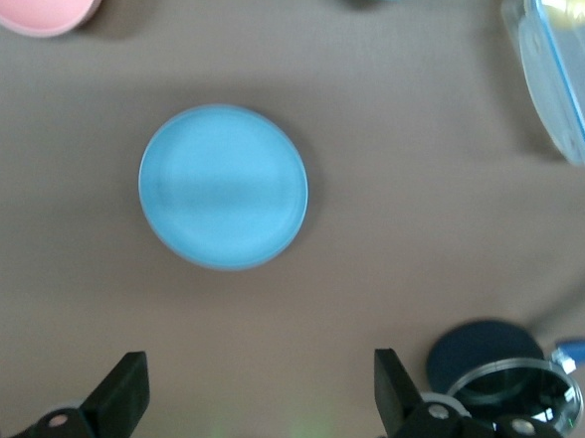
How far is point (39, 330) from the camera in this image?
0.563m

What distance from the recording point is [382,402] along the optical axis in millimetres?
137

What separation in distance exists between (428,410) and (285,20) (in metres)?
0.397

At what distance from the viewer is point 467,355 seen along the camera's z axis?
0.493 metres

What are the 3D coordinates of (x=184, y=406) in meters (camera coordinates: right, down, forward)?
(-0.172, 0.300, 0.611)

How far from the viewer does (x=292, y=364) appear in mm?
573

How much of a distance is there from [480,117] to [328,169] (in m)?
0.178

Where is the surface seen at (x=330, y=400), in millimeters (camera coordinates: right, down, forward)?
(59, 283, 599)

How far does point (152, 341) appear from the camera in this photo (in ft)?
1.848

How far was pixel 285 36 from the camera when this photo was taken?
0.406 m

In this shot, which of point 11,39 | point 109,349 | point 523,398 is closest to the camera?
point 11,39

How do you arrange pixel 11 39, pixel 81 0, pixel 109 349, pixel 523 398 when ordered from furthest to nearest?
pixel 109 349 > pixel 523 398 > pixel 11 39 > pixel 81 0

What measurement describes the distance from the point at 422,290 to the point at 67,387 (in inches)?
22.25

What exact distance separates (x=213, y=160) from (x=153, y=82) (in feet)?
0.356

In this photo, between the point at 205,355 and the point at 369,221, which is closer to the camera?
the point at 369,221

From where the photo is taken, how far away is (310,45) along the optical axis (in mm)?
409

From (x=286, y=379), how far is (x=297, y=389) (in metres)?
0.027

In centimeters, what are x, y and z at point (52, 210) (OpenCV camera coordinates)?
(-31.2, -1.2, 49.1)

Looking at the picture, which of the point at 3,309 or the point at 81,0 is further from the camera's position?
the point at 3,309

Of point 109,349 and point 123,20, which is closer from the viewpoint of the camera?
point 123,20

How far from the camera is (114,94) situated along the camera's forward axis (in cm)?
43.6

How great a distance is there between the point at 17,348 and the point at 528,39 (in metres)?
0.765

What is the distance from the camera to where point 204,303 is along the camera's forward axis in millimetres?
537
